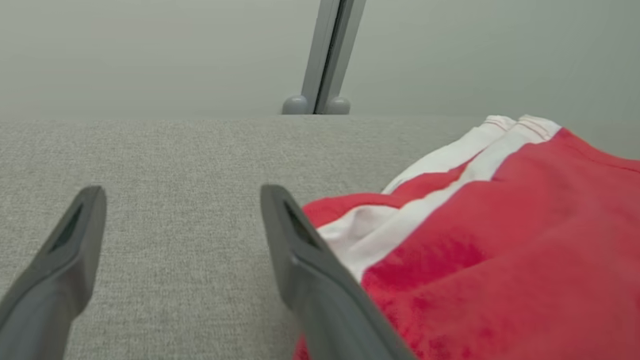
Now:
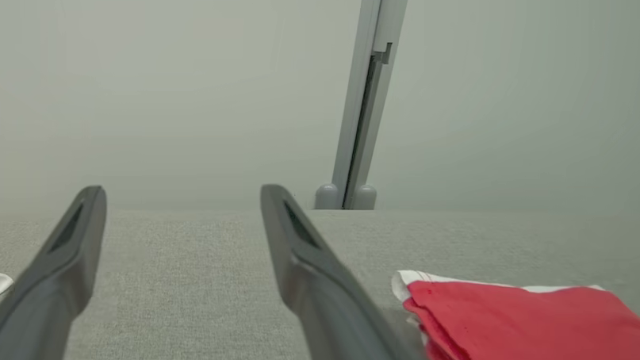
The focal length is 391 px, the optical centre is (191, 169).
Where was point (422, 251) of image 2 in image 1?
[420, 157]
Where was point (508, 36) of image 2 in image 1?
out of view
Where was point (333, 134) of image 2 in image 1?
[305, 35]
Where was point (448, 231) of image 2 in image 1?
[448, 135]
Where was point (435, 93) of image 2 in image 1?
out of view
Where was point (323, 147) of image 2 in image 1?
[293, 51]
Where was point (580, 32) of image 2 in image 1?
out of view
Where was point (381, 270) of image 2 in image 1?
[370, 179]
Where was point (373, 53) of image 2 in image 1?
out of view
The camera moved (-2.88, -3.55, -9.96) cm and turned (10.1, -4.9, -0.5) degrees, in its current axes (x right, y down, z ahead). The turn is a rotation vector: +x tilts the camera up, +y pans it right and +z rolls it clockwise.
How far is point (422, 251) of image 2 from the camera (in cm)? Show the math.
In image 1: (420, 157)
Lens distortion: small
Without the rotation = (420, 157) rotated by (-10.1, 4.9, 0.5) degrees = (470, 230)
Disparity in x = 470 − 422 = 48 px
Pixels from centre = 470 − 191 = 279 px
Depth = (focal length × move right − pixels from centre × move ahead) ÷ disparity = (391 × (-2.88) − 279 × (-9.96)) ÷ 48 = (-1126.08 − (-2778.84)) ÷ 48 = 1652.76 ÷ 48 = 34.4 cm
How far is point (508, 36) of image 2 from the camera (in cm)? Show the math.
In image 1: out of view, so can't triangulate
Depth by eye ≈ 62.0 cm
